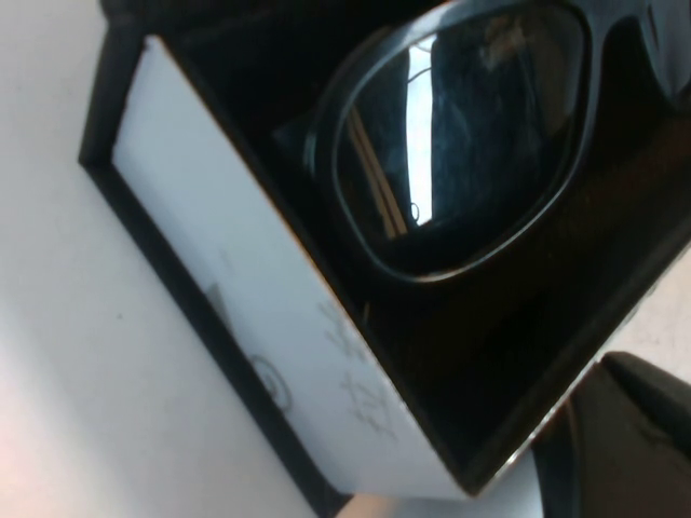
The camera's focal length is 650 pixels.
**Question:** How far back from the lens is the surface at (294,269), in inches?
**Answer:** 2.8 in.

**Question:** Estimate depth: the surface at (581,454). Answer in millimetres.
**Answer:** 77 mm.

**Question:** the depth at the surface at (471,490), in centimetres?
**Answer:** 6.9 cm.

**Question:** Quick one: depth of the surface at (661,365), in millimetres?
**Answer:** 140 mm.

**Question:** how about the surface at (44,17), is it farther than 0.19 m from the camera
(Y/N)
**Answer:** N.

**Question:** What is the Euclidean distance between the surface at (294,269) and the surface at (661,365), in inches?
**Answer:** 4.0 in.

